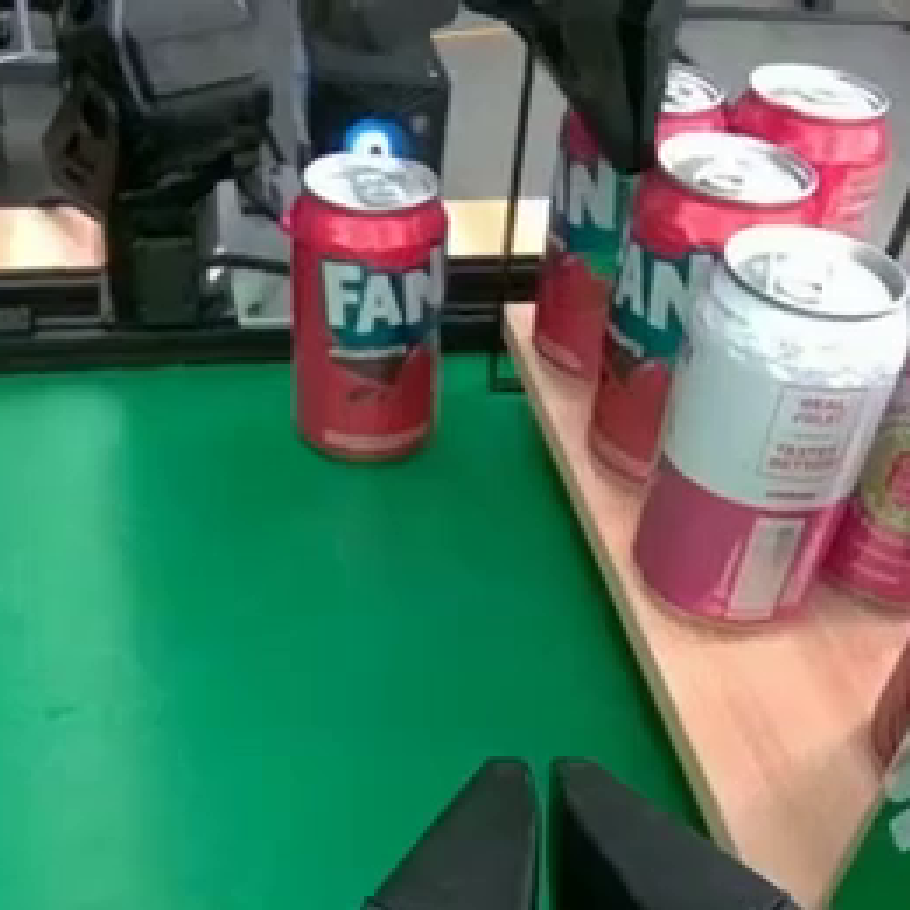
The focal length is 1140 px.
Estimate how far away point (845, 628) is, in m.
0.397
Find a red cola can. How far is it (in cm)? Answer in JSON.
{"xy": [369, 229], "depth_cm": 44.3}
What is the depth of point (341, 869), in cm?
36.4
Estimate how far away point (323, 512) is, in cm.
49.1
